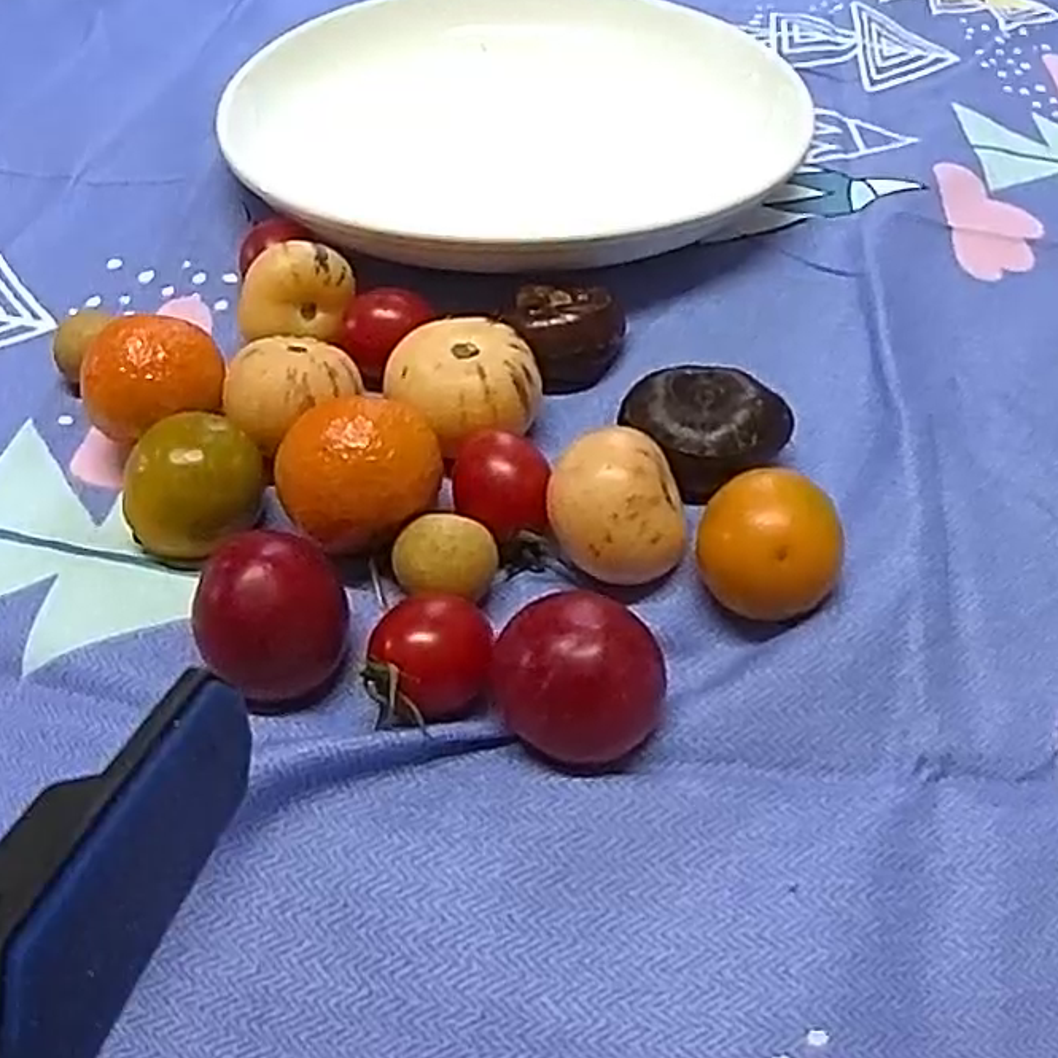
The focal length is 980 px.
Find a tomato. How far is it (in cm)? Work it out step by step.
Position in the image: (576, 665)
Edge pixels: (579, 591), (579, 766)
Apparent size = 766 - 591 = 175 px
Physical size: about 4.0 cm
Depth = focal length * physical size / apparent size = 980 * 4.0 / 175 = 22.4 cm
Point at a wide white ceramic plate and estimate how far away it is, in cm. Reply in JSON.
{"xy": [497, 128], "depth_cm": 42.9}
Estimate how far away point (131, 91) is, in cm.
44.9
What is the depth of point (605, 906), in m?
0.190
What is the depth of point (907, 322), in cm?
35.1
